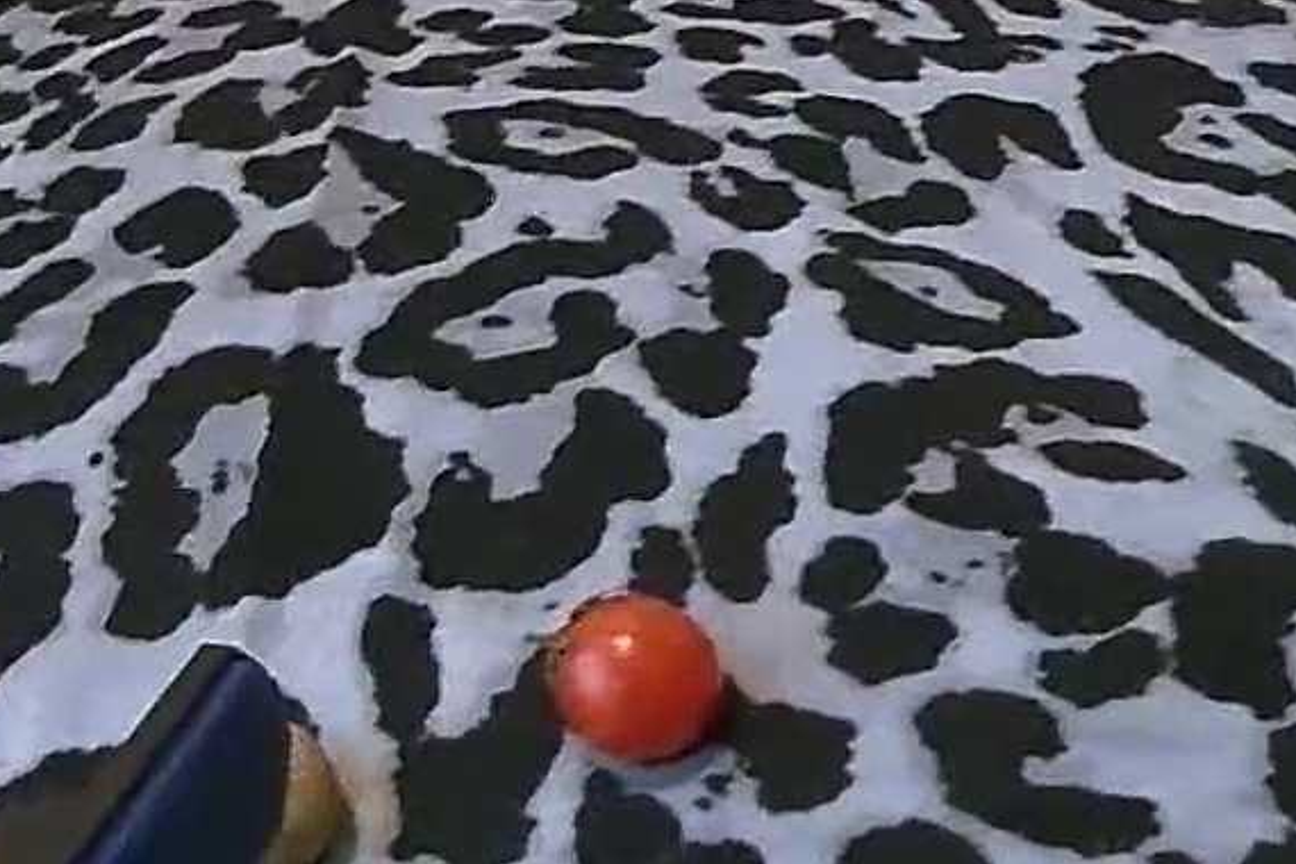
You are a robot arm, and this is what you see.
> What would you say the width of the tomato at (637, 669) is?
A: 28 mm
B: 40 mm
A
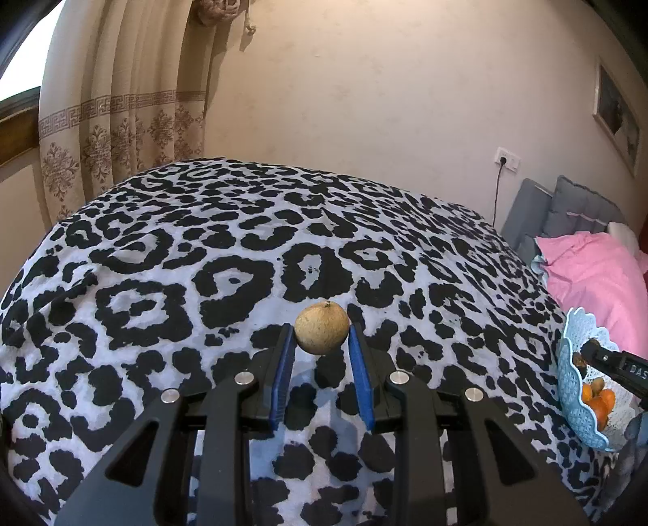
> What would you say the width of the round tan fruit at (322, 324) is?
A: 27 mm
B: 47 mm
A
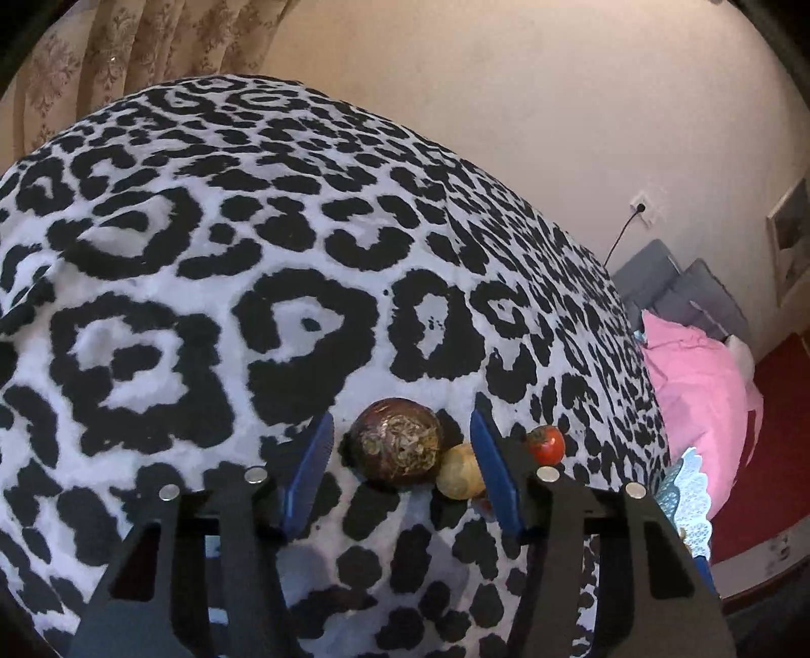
> What would you say the width of the dark brown fruit at (395, 439) is?
A: 10 mm
B: 19 mm
C: 77 mm
D: 39 mm
D
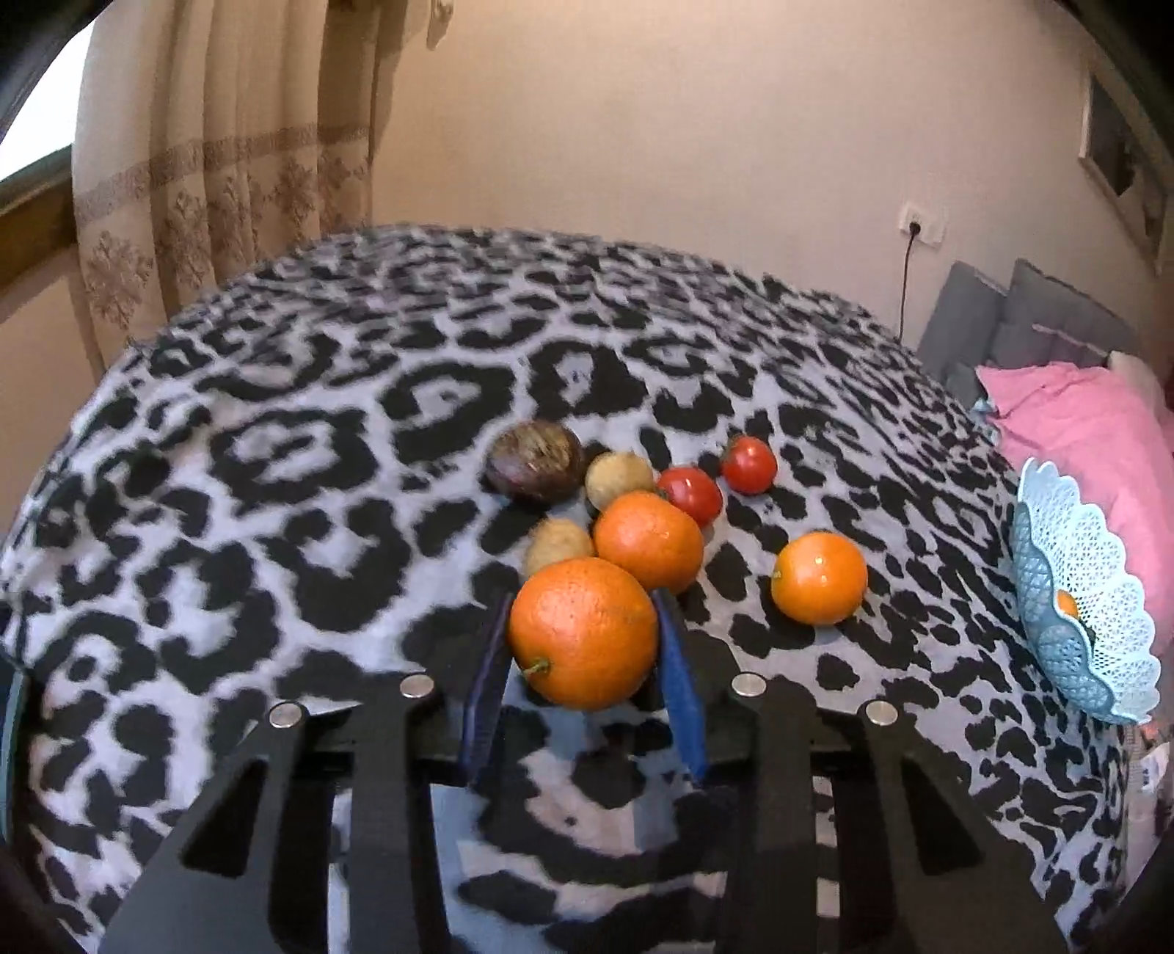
> What would you say the width of the large orange at (580, 617) is?
A: 35 mm
B: 21 mm
A
